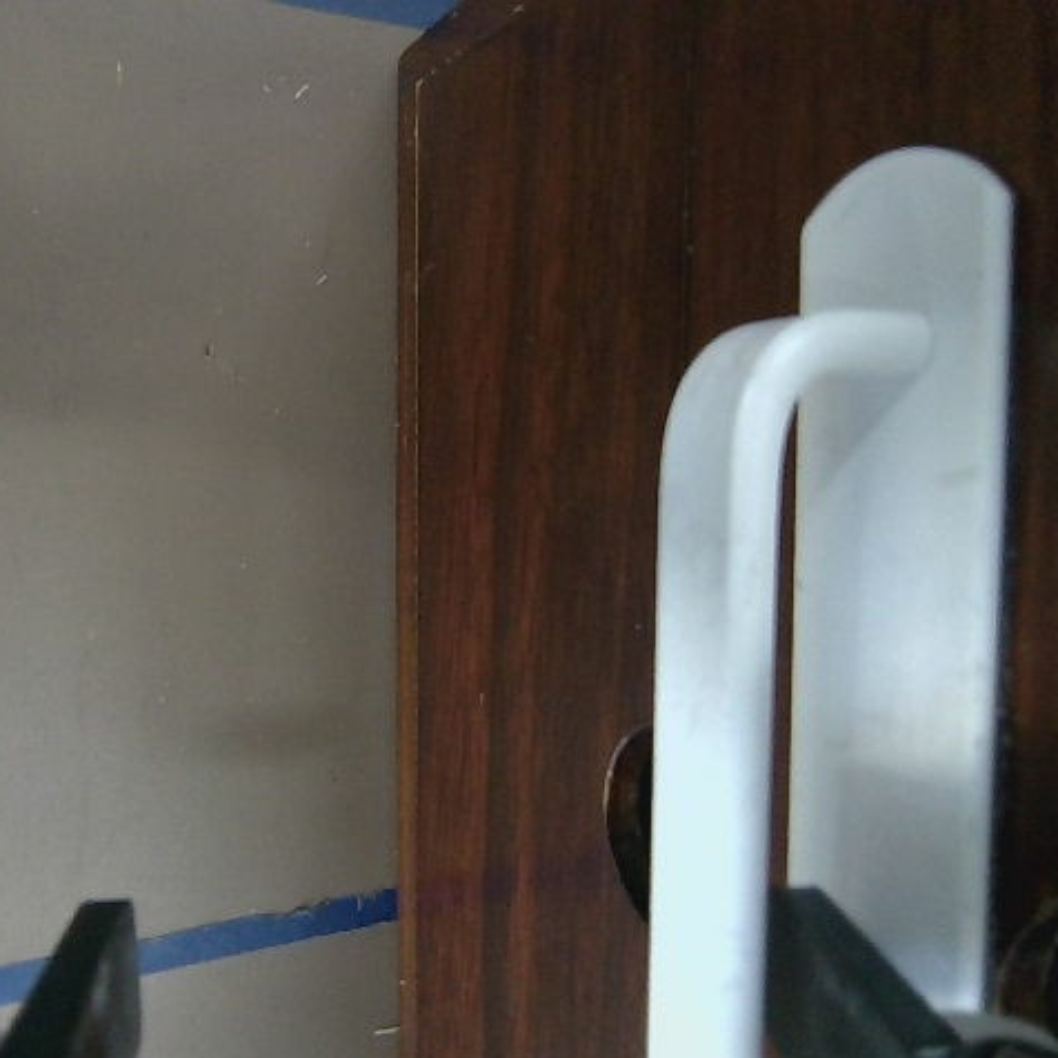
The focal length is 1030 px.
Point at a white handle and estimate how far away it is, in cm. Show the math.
Pixel: (890, 356)
Opposite edges: (659, 604), (995, 613)
Size in pixels = √((995 − 659)² + (613 − 604)²) = 336 px
Actual size ≈ 3.9 cm
Depth = focal length × actual size / size in pixels = 1030 × 3.9 / 336 = 12.0 cm
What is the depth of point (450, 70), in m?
0.246
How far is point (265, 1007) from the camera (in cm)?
27.6
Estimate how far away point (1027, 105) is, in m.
0.118
